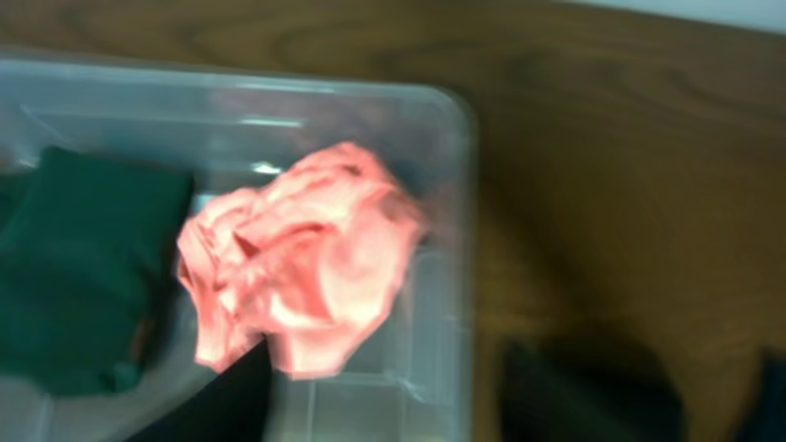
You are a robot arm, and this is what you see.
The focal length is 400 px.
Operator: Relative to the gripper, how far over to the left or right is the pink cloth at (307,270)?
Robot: left 5.4 centimetres
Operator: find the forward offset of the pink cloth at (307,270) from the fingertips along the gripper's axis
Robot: 14.8 centimetres
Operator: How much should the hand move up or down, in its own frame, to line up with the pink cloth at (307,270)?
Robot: down 6.6 centimetres
